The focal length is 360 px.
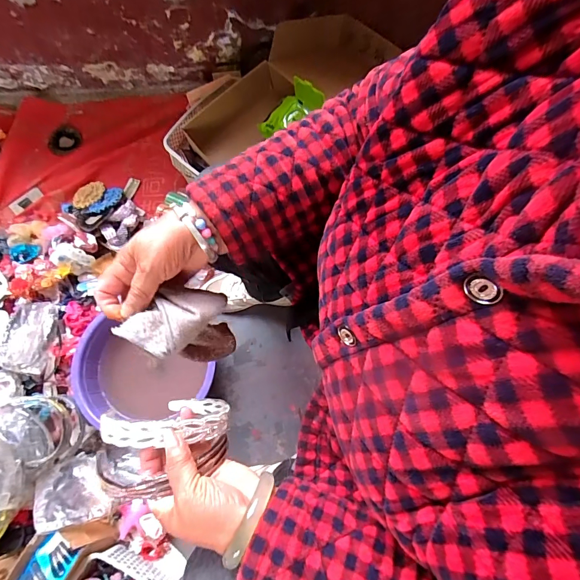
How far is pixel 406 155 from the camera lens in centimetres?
22.0

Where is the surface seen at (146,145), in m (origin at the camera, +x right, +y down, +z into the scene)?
(-0.421, -0.423, 1.044)

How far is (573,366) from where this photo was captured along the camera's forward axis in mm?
133

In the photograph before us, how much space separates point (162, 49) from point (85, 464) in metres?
1.089

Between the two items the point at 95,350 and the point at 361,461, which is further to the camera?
the point at 95,350

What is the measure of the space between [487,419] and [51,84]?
1.439 m

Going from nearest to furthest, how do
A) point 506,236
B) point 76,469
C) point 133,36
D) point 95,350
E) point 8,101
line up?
point 506,236
point 76,469
point 95,350
point 133,36
point 8,101

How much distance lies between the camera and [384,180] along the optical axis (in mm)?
239

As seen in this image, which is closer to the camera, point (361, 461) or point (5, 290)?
point (361, 461)

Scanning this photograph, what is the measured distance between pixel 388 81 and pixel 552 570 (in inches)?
12.37

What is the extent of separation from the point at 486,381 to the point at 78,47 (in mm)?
1310

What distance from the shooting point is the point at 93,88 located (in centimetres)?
112.3

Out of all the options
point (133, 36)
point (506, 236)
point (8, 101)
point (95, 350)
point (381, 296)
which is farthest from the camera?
point (8, 101)

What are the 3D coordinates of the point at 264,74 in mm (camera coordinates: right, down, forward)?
(-62, -523, 865)

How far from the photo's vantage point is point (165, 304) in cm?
33.8

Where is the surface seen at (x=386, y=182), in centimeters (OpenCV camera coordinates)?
(6.5, -7.2, 23.8)

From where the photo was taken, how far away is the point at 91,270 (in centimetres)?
85.7

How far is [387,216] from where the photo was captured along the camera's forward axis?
236mm

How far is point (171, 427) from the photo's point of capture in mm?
329

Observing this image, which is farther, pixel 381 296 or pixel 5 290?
pixel 5 290

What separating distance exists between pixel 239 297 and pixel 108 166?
0.581 metres

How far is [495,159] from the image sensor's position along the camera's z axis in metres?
0.175

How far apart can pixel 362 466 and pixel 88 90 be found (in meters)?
1.361
